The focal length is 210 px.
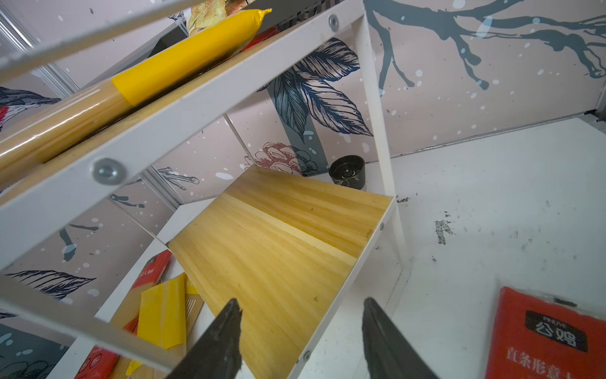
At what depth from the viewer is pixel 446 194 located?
0.40 m

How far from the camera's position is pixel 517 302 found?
9.34 inches

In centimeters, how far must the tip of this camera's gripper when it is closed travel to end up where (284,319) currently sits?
10.9

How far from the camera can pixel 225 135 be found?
25.48 inches

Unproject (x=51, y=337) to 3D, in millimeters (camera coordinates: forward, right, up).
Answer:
(524, -620, -349)

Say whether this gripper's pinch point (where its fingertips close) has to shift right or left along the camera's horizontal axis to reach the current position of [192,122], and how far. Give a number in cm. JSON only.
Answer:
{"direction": "left", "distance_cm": 3.8}

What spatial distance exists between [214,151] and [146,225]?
1.212ft

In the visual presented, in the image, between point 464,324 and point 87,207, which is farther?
point 464,324

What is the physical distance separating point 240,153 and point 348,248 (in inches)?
21.61

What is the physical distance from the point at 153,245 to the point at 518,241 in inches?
34.94

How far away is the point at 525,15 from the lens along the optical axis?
368mm

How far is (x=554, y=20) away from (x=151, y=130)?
24.25 inches

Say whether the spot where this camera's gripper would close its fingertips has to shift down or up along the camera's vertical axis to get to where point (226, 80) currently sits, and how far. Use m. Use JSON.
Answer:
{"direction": "up", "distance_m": 0.088}

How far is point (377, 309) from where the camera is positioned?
8.4cm

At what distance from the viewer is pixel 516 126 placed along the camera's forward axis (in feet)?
1.54

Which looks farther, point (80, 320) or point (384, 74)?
point (384, 74)

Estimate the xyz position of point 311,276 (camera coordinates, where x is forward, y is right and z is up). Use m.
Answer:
(0.204, 0.009, -0.081)

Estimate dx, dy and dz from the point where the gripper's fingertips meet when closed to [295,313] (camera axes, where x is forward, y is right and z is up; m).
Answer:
(0.091, -0.005, -0.054)

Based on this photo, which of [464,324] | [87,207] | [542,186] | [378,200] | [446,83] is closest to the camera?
[87,207]

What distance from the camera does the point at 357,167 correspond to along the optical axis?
14.25 inches

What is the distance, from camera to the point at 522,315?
228 mm

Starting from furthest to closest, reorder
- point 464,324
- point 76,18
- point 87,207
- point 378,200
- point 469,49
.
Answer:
point 76,18
point 469,49
point 464,324
point 378,200
point 87,207

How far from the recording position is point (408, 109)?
50.2cm

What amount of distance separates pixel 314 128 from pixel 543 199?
1.488ft

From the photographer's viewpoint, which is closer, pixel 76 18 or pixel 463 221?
pixel 463 221

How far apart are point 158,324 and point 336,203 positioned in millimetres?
387

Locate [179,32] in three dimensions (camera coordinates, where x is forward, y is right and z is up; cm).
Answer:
(43.7, -25.3, 29.7)
